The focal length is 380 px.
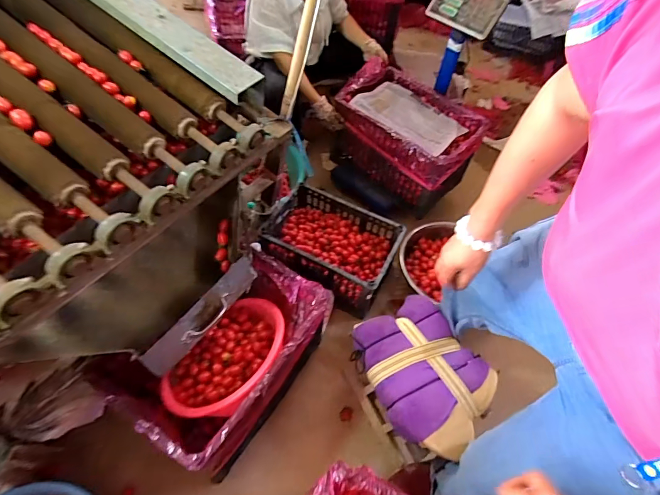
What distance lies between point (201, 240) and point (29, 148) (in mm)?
388

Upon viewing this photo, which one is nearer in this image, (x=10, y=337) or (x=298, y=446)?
(x=10, y=337)

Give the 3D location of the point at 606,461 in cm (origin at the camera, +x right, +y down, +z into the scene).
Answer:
(36.9, 28.5, 49.8)

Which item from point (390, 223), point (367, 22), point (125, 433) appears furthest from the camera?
point (367, 22)

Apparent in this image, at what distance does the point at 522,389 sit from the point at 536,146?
3.368ft

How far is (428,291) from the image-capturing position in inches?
52.82

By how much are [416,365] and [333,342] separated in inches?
13.71

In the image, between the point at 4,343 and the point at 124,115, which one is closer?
the point at 4,343

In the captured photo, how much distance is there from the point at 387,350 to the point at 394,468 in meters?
0.33

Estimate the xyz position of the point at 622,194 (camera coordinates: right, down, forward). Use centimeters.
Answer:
(19.0, -3.4, 24.2)

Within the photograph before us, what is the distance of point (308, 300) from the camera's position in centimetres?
104.8

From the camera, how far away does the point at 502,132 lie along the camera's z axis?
2.20 metres

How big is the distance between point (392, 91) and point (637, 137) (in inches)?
55.89

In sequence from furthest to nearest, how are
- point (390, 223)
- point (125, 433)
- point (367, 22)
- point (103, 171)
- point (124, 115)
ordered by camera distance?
1. point (367, 22)
2. point (390, 223)
3. point (125, 433)
4. point (124, 115)
5. point (103, 171)

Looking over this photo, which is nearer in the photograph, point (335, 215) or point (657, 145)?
point (657, 145)

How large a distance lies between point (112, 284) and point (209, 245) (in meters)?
0.24

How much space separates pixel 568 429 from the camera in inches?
21.41

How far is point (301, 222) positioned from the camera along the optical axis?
138.4 cm

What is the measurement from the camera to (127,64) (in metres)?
0.90

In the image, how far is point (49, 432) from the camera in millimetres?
858

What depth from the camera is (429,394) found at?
947 mm

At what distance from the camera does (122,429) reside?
100.4 centimetres

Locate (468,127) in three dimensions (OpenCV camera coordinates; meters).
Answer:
(0.536, -0.462, 1.454)
